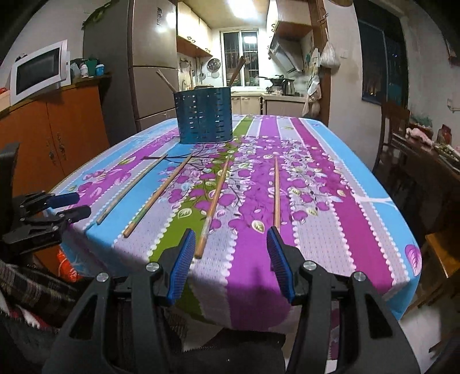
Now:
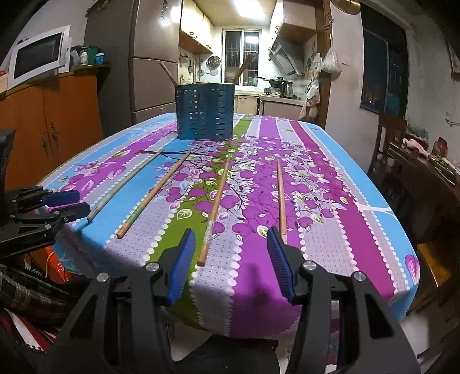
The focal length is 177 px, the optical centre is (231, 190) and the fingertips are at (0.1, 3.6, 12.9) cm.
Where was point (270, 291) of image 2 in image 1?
[266, 283]
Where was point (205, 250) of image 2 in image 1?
[202, 244]
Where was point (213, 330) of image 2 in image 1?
[218, 323]
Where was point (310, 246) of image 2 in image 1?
[304, 239]
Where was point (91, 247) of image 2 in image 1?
[99, 247]
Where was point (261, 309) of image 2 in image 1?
[259, 300]
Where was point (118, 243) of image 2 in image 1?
[125, 241]
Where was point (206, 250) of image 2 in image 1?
[202, 244]
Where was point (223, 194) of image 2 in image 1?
[221, 193]
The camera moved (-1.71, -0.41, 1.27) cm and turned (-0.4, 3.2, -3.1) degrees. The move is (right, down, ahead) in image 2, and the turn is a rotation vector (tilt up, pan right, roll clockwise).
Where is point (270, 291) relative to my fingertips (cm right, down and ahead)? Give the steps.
In image 1: (266, 283)
Lens distortion: too large to triangulate
Depth by eye ≈ 12.2 cm
Right of the camera ≈ 3.1 cm
Down from the camera ≈ 8.1 cm
From the fingertips = (right, down, depth) - fingertips = (3.1, 8.1, 12.2) - (0.1, 3.6, 12.9) = (3.0, 4.5, -0.7) cm
Between the fingers? no
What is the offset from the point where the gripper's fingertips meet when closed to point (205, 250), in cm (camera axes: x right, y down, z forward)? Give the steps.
In image 1: (202, 244)
Lens distortion: too large to triangulate
Depth by eye ≈ 15.3 cm
Right of the camera ≈ -2.3 cm
Down from the camera ≈ 5.5 cm
From the fingertips = (right, down, depth) - fingertips = (-2.3, 5.5, 15.3) - (0.1, 3.6, 12.9) = (-2.4, 1.9, 2.4) cm
Between the fingers? no
